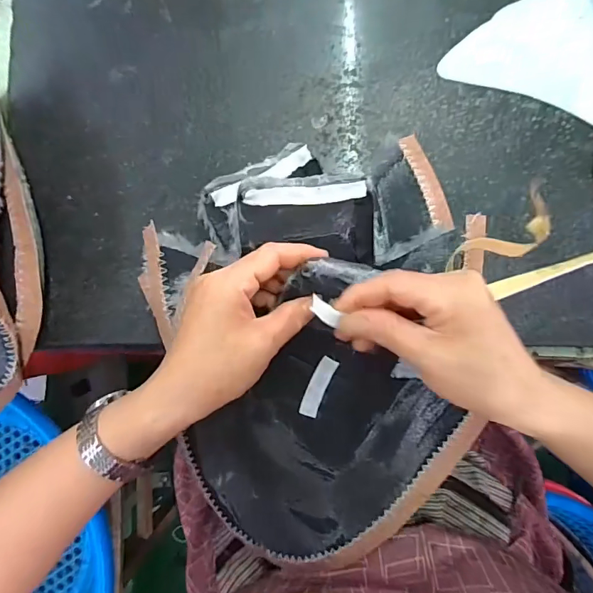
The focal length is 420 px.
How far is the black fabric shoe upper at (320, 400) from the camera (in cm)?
29.5
